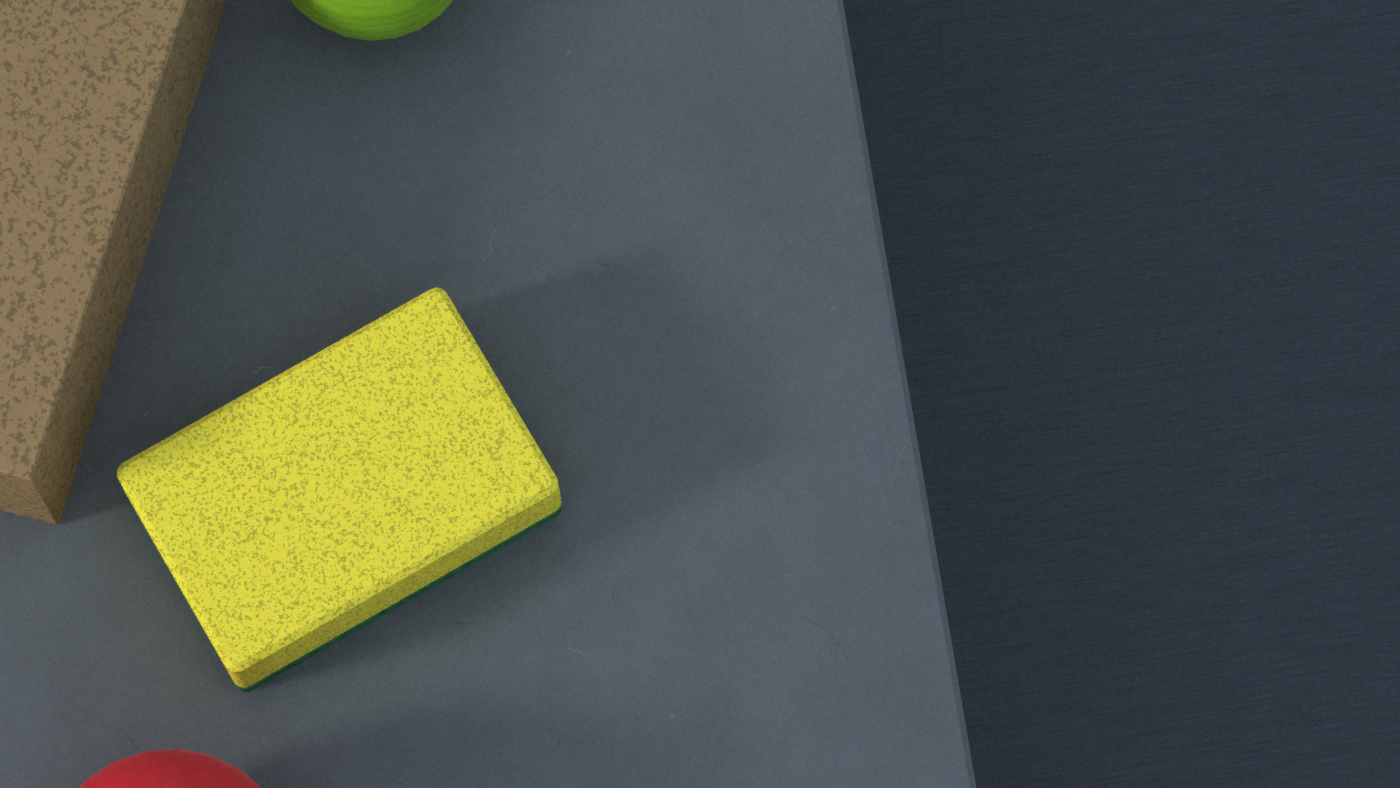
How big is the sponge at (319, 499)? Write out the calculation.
Real size ≈ 11.3 cm
Edges: (176, 582), (506, 394)
Apparent size = √((506 − 176)² + (582 − 394)²) = 380 px
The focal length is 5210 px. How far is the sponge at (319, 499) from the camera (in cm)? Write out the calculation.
Distance from the camera = focal length × real size / apparent size = 5210 × 11.3 / 380 = 154.9 cm
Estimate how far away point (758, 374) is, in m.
1.59
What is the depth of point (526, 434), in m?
1.56
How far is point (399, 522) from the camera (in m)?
1.55
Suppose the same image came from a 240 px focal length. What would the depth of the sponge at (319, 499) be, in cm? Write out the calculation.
Distance from the camera = focal length × real size / apparent size = 240 × 11.3 / 380 = 7.1 cm
